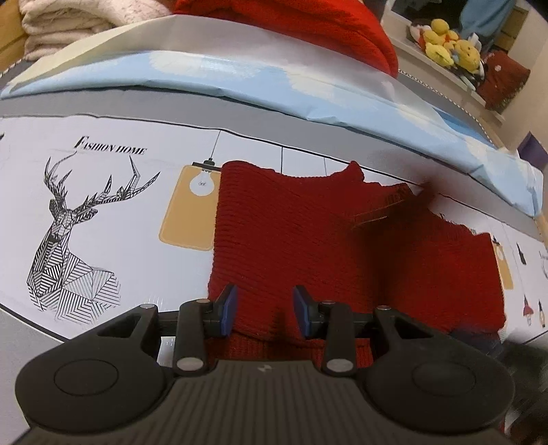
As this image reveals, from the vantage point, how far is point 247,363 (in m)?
0.06

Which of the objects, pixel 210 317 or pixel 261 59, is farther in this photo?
pixel 261 59

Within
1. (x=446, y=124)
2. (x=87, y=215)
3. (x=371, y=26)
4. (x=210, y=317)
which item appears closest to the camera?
(x=210, y=317)

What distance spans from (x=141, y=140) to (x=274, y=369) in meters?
0.37

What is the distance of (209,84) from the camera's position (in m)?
0.42

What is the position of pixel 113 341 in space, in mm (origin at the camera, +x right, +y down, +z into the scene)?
(-47, 34, 62)

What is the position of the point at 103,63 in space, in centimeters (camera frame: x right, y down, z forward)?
(-35.6, -36.0, 37.7)

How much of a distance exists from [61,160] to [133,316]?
0.34 metres

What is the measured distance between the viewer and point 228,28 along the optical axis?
1.388 ft

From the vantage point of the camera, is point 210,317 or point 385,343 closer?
point 385,343

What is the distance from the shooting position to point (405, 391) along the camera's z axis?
4.6 centimetres

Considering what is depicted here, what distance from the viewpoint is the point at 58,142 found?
288mm

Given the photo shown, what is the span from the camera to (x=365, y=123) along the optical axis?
0.48 metres

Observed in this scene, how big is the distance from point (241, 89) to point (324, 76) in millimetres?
228

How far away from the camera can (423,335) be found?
71 millimetres

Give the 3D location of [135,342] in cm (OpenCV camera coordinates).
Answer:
(-4.1, 3.4, 6.5)

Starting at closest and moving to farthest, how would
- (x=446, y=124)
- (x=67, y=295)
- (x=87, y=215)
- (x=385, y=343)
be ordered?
(x=385, y=343)
(x=67, y=295)
(x=87, y=215)
(x=446, y=124)

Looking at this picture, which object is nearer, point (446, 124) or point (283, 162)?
point (283, 162)

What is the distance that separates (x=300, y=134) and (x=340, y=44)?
0.957 feet

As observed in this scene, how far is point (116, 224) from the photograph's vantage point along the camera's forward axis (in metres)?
0.25

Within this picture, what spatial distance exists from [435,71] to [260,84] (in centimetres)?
103.1

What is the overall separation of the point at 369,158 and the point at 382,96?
274 mm

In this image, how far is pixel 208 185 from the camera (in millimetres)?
312
